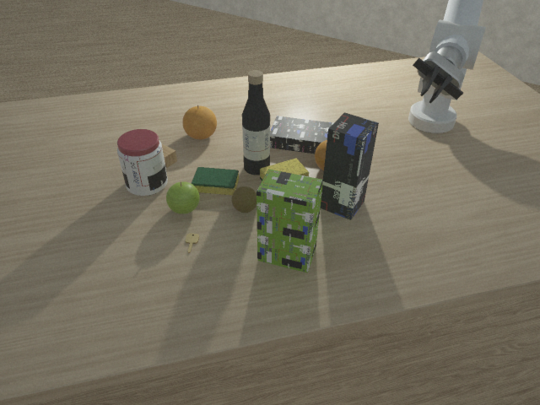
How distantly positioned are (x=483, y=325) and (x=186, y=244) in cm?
125.7

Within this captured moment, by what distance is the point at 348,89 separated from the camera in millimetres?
1365

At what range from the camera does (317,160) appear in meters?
1.038

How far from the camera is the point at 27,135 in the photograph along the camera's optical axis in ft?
3.843

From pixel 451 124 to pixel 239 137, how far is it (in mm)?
539

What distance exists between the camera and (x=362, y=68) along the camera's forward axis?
1.472 meters

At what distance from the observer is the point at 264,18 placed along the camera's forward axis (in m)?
3.879

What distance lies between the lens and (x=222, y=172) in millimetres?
1019

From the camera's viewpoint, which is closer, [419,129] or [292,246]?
[292,246]

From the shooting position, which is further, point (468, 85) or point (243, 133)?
point (468, 85)

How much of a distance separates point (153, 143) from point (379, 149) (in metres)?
0.535

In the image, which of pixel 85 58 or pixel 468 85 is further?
pixel 85 58

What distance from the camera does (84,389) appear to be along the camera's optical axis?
695 mm

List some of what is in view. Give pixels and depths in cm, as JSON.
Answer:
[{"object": "bottle", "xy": [256, 126], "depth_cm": 97.1}, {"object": "jar", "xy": [142, 162], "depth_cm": 93.5}]

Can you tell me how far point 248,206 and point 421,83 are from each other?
0.547 metres

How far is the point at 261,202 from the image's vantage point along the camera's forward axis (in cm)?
76.3

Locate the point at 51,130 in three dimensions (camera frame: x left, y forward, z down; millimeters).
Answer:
(557, 1190, -184)

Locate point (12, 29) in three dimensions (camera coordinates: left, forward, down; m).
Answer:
(2.062, 3.739, -1.387)
